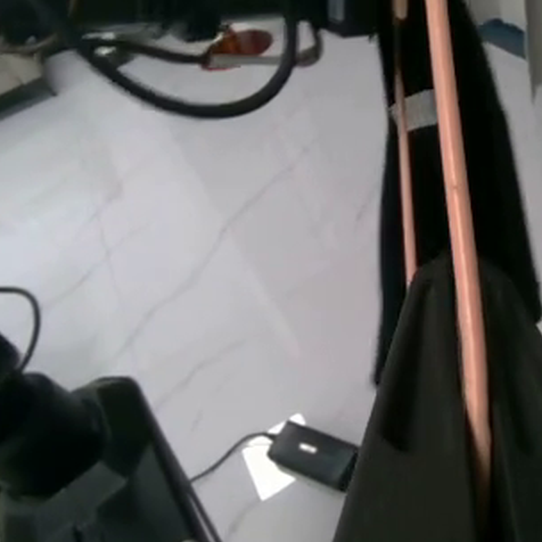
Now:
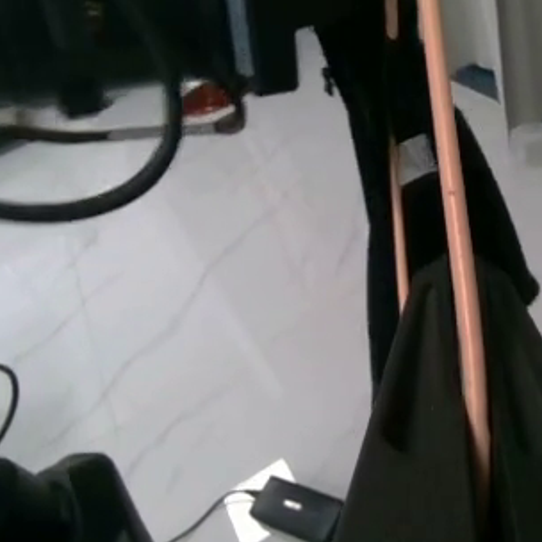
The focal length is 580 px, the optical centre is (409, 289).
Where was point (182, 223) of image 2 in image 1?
[203, 178]
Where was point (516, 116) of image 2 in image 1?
[540, 73]
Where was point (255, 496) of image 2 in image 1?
[273, 439]
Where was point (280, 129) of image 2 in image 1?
[300, 84]
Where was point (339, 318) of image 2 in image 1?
[356, 272]
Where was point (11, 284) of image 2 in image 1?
[38, 235]
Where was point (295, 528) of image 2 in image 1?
[309, 470]
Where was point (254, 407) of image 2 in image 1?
[272, 356]
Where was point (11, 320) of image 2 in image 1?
[39, 269]
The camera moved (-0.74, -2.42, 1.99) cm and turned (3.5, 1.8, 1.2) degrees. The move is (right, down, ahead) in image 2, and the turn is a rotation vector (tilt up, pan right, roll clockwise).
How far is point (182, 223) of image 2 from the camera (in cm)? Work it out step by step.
Match in image 1: (203, 178)
Lens distortion: small
Without the rotation = (203, 178) rotated by (-3.5, -1.8, -1.2) degrees = (182, 218)
Disparity in y = 218 - 223 = -5 px, too small to triangulate
Estimated depth: about 214.0 cm
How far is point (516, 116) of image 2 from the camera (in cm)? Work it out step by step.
Match in image 1: (540, 73)
Lens distortion: small
Without the rotation = (540, 73) rotated by (-3.5, -1.8, -1.2) degrees = (514, 111)
Disparity in y = 111 - 116 = -5 px, too small to triangulate
Estimated depth: about 180.7 cm
